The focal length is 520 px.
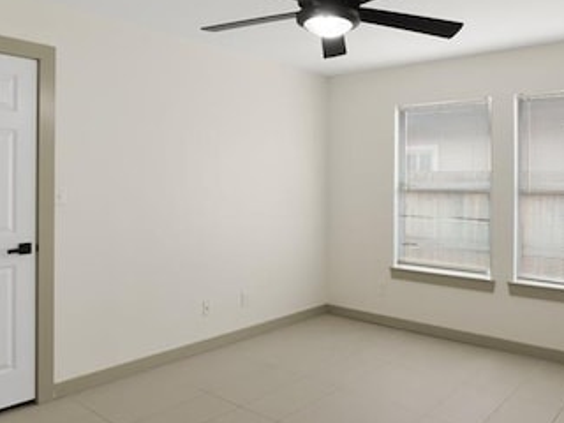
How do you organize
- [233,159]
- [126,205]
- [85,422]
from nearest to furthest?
[85,422]
[126,205]
[233,159]

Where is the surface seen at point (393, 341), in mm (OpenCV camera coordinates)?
(1025, 1163, 4677)

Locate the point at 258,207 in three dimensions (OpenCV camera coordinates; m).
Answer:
(-0.21, -0.05, 4.91)

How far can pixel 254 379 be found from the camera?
385cm

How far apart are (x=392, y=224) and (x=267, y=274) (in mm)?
1326

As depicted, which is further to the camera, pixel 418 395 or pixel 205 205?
pixel 205 205

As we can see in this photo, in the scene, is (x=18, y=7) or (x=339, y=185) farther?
(x=339, y=185)

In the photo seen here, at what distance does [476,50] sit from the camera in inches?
167

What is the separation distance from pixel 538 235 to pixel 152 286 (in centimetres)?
316

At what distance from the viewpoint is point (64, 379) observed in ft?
11.9

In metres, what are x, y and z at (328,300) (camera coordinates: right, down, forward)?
(0.53, 0.96, 5.67)

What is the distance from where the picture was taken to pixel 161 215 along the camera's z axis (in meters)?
4.13

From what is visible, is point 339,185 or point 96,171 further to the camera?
point 339,185

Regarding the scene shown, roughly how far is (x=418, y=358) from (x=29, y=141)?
3282 millimetres

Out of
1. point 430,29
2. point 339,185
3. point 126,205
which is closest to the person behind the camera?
point 430,29

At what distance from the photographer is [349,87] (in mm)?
5339

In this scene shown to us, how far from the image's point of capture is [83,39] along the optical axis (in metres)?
3.61

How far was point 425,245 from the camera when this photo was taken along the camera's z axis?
4.94 meters

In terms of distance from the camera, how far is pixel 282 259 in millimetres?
5172

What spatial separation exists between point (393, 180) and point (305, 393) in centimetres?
235

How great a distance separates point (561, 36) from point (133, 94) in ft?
10.8

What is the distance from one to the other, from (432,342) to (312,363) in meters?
1.19

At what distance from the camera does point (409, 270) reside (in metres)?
4.93
